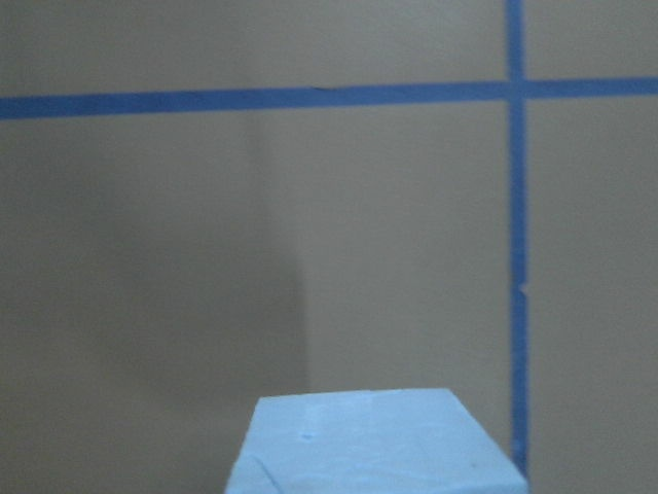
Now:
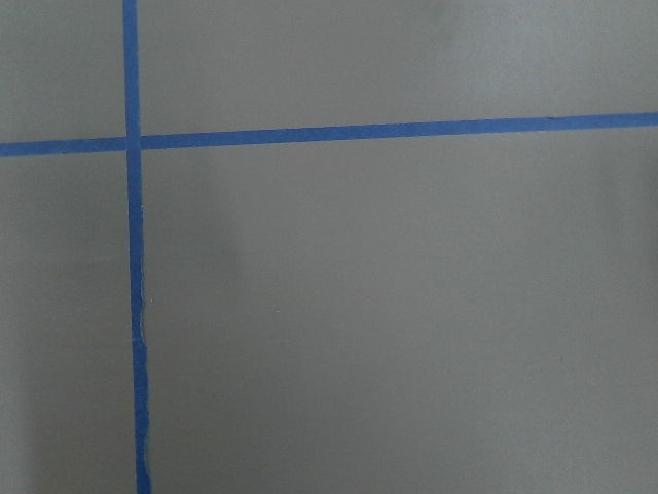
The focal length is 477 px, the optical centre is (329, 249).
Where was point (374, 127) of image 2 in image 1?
[47, 100]
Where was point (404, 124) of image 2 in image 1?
[96, 95]
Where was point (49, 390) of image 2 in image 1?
out of view
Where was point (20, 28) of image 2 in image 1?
out of view
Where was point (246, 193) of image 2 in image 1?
out of view
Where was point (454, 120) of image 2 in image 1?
[177, 91]
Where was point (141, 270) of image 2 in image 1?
out of view
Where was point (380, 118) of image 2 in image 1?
[56, 87]
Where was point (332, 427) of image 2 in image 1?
out of view
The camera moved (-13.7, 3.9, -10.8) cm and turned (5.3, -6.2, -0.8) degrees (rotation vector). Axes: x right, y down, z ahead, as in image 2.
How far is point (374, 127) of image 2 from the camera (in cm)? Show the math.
Match in image 1: (47, 100)
Lens distortion: small
Without the rotation = (47, 100) rotated by (-5.3, 6.2, 0.8) degrees = (120, 151)
Shift in x = 120 - 374 = -254 px
Pixels from centre = 120 - 329 = -209 px
Depth = (focal length × move right - pixels from centre × move ahead) / shift = (477 × (-13.7) - (-209) × (-10.8)) / (-254) = (-6534.9 - 2257.2) / (-254) = -8792.1 / (-254) = 34.6 cm
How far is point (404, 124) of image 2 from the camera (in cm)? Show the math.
Match in image 1: (96, 95)
Lens distortion: small
Without the rotation = (96, 95) rotated by (-5.3, 6.2, 0.8) degrees = (163, 145)
Shift in x = 163 - 404 = -241 px
Pixels from centre = 163 - 329 = -166 px
Depth = (focal length × move right - pixels from centre × move ahead) / shift = (477 × (-13.7) - (-166) × (-10.8)) / (-241) = (-6534.9 - 1792.8) / (-241) = -8327.7 / (-241) = 34.6 cm
